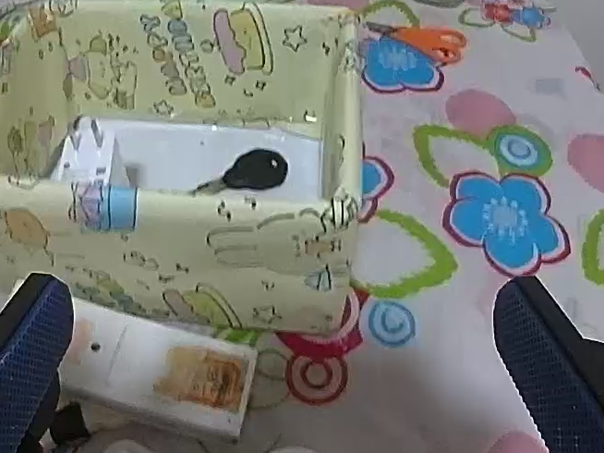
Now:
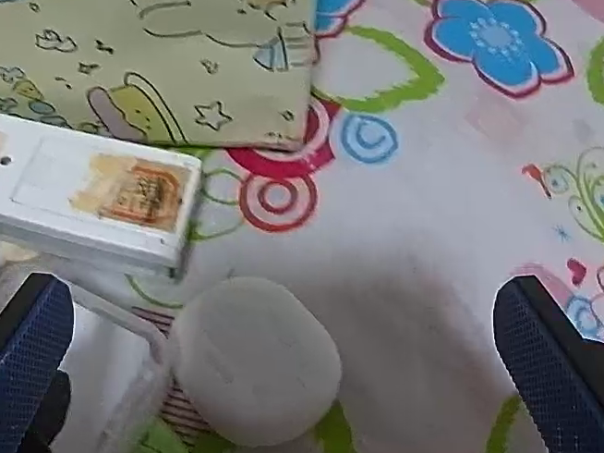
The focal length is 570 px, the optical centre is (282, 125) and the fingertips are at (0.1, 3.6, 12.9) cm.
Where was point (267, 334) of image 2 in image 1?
out of view
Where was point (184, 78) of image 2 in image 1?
[246, 290]
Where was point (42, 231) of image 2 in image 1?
[131, 408]
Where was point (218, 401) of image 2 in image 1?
out of view
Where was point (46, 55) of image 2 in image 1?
[131, 267]
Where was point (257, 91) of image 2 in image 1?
[305, 302]
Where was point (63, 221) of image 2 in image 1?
[148, 402]
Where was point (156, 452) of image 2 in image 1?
out of view
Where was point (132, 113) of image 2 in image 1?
[199, 307]
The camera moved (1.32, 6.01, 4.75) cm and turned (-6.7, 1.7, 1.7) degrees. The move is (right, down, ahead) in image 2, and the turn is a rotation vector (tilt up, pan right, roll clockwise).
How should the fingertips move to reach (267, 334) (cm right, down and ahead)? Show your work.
Same point in image 1: out of view, so can't triangulate
Depth by eye ≈ 16.0 cm
Right of the camera ≈ -0.4 cm
Down from the camera ≈ 6.1 cm
From the fingertips = (right, down, depth) - fingertips = (-0.4, 6.1, 16.0) - (0.1, 3.6, 12.9) = (-0.5, 2.5, 3.1) cm
Between the fingers? no
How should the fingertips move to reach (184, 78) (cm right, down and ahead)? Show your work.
Same point in image 1: (246, 290)
Lens distortion: small
Corrected for the turn = (246, 290) rotated by (6.7, -1.7, -1.7) degrees = (234, 221)
Parallax in y = 221 - 78 = 143 px
Pixels from centre = 221 - 125 = 96 px
Depth = (focal length · move down - pixels from centre · move ahead) / parallax = (570 · 6.01 - 96 · 4.75) / 143 = (3425.7 - 456) / 143 = 2969.7 / 143 = 20.8 cm
Right of the camera = (x - centre x) · depth / focal length = (184 - 282) · 20.8 / 570 = -3.6 cm
Down from the camera = (y - centre y) · depth / focal length = (78 - 125) · 20.8 / 570 = -1.7 cm
From the fingertips = (right, down, depth) - fingertips = (-3.6, -1.7, 20.8) - (0.1, 3.6, 12.9) = (-3.7, -5.3, 7.9) cm
Between the fingers? no
